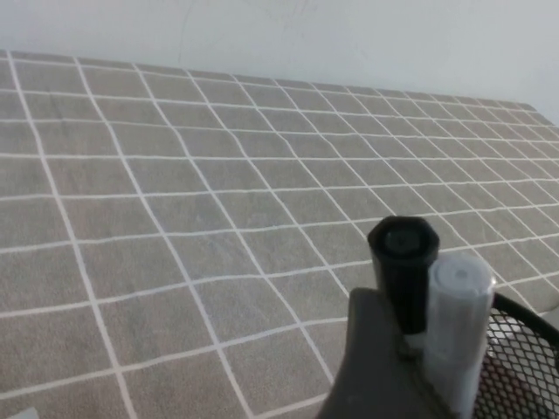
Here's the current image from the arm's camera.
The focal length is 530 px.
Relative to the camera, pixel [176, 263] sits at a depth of 12.7 inches.
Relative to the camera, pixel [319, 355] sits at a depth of 11.7 inches.
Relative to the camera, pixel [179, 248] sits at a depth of 13.2 inches.
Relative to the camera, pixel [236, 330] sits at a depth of 11.6 inches.
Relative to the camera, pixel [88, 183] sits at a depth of 14.1 inches.
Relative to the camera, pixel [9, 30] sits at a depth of 17.5 inches.
